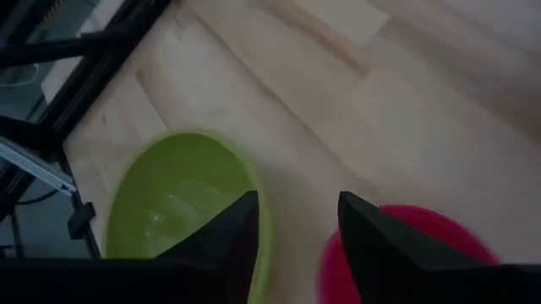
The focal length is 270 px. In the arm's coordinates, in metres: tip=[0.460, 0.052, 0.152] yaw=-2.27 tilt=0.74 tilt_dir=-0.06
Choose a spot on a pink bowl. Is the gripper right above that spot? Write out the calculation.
Pink bowl: pixel (442, 229)
Going straight down, the gripper lands at: (367, 207)
Gap right in the picture ≈ 0.053 m
Gap up in the picture ≈ -0.015 m
Picture right, in the arm's axes = (cos(yaw), sin(yaw)) = (cos(-2.27), sin(-2.27)) = (-0.644, -0.765)
Picture up, in the arm's axes = (-sin(yaw), cos(yaw)) = (0.765, -0.644)
Move = gap right × picture right + gap up × picture up = 0.053 × (-0.644, -0.765) + (-0.015) × (0.765, -0.644) = (-0.046, -0.031) m
New position = tip + move = (0.460, 0.052) + (-0.046, -0.031) = (0.414, 0.021) m
Distance to move = √((-0.046)² + (-0.031)²) = 0.055 m
Lined up (within 0.02 m)? 0.055 ≥ 0.02, so no
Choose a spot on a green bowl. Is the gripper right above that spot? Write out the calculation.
Green bowl: pixel (183, 198)
Going straight down, the gripper lands at: (367, 207)
Gap right in the picture ≈ -0.192 m
Gap up in the picture ≈ 0.009 m
Picture right, in the arm's axes = (cos(yaw), sin(yaw)) = (cos(-2.27), sin(-2.27)) = (-0.644, -0.765)
Picture up, in the arm's axes = (-sin(yaw), cos(yaw)) = (0.765, -0.644)
Move = gap right × picture right + gap up × picture up = -0.192 × (-0.644, -0.765) + 0.009 × (0.765, -0.644) = (0.131, 0.141) m
New position = tip + move = (0.460, 0.052) + (0.131, 0.141) = (0.591, 0.193) m
Distance to move = √(0.131² + 0.141²) = 0.192 m
Lined up (within 0.02 m)? 0.192 ≥ 0.02, so no
